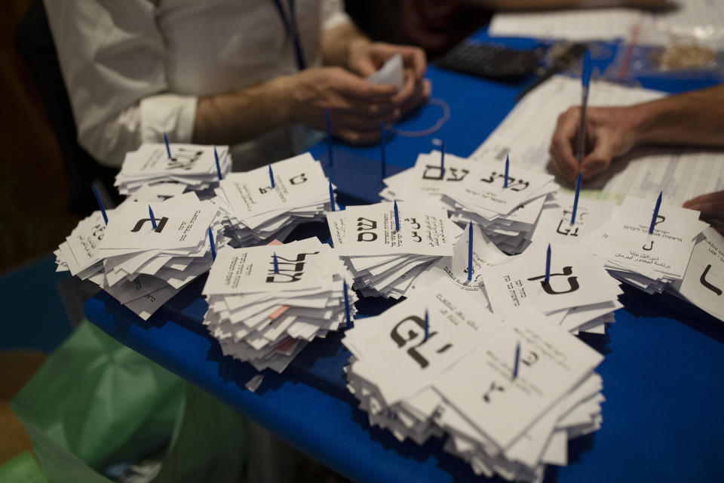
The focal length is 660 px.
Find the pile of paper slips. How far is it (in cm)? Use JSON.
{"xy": [144, 249], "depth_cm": 62.6}
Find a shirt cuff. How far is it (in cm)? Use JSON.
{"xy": [167, 118], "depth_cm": 87.2}
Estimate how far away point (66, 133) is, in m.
0.91
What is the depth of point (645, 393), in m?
0.56
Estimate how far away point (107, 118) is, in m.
0.86
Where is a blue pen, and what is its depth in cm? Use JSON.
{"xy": [583, 106], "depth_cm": 75.5}
